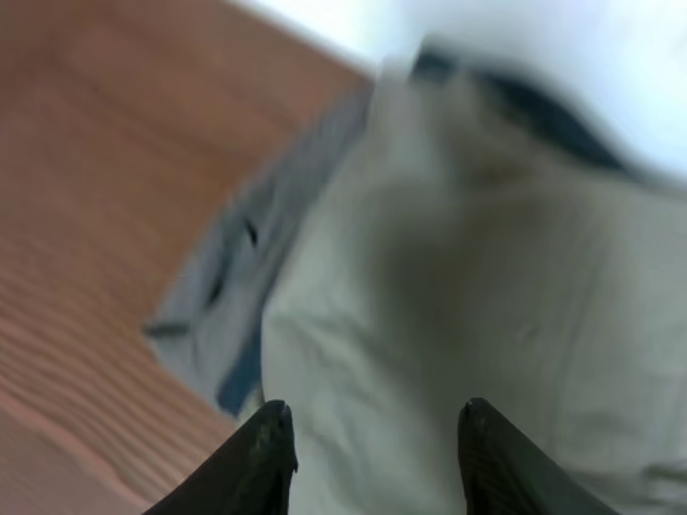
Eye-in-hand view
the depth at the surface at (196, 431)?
Roughly 12.3 in.

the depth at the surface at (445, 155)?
Roughly 11.4 in.

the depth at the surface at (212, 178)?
Roughly 14.6 in.

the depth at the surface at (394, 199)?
Roughly 10.9 in.

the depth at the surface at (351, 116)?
Roughly 13.7 in.

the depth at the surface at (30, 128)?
Roughly 15.1 in.

